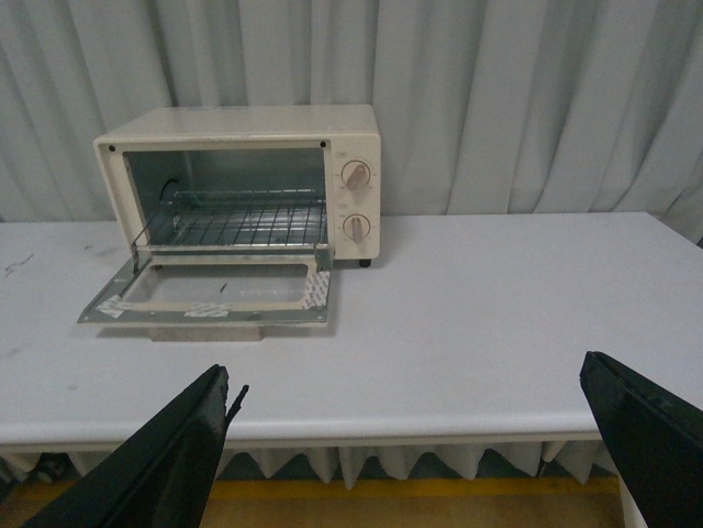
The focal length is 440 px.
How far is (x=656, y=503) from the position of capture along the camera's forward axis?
3.14 inches

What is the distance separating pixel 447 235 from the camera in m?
0.783

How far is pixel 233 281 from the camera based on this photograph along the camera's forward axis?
604 millimetres

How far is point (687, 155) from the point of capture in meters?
0.738

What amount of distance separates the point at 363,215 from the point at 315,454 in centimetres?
53.1

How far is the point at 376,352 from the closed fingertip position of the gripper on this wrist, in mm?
406

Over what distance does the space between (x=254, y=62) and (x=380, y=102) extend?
0.202 metres

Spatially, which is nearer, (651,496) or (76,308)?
(651,496)

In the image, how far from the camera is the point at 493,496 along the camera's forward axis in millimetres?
969

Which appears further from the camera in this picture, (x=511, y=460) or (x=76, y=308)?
(x=511, y=460)

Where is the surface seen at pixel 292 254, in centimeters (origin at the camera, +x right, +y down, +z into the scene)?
(-8.2, -2.0, 60.7)

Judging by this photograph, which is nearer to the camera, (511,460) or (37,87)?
(37,87)

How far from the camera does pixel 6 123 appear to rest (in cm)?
71.2

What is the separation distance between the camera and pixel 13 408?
1.422 ft

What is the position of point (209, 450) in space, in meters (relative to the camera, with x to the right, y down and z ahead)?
(-0.029, 0.037, 0.089)

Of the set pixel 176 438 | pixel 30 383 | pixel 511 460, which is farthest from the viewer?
pixel 511 460

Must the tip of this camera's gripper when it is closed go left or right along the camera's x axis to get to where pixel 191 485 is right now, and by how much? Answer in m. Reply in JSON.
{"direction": "left", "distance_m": 0.038}

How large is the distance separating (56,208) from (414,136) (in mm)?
658

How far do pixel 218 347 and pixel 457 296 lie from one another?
1.048ft

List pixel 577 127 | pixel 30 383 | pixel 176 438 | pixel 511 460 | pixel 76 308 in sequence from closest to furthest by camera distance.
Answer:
pixel 176 438 < pixel 30 383 < pixel 76 308 < pixel 577 127 < pixel 511 460

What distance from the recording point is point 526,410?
420mm

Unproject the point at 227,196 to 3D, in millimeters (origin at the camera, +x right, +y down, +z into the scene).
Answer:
(-213, -125, 749)

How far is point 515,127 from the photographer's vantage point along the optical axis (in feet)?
2.335

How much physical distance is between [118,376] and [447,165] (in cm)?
58.2

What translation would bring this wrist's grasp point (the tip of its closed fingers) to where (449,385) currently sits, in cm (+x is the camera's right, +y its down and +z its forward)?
(9.4, 9.9, 35.6)

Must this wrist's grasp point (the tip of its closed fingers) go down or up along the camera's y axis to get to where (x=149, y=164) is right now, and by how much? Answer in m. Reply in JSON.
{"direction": "up", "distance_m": 0.172}

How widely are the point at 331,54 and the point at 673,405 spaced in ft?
2.251
